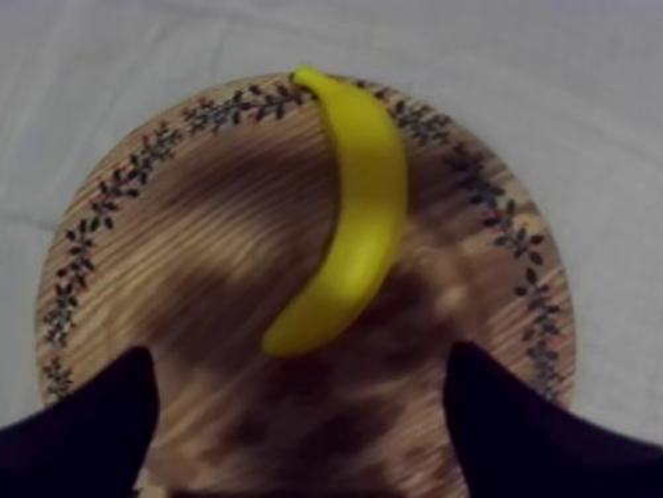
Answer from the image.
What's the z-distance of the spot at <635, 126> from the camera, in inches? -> 10.8 inches
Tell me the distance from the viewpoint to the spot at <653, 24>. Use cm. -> 27.9 centimeters
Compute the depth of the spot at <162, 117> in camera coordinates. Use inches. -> 10.8 inches
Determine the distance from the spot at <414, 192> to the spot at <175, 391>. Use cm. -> 16.9 centimeters
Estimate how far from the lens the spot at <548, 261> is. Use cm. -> 25.8 centimeters
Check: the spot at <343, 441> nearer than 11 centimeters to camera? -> No
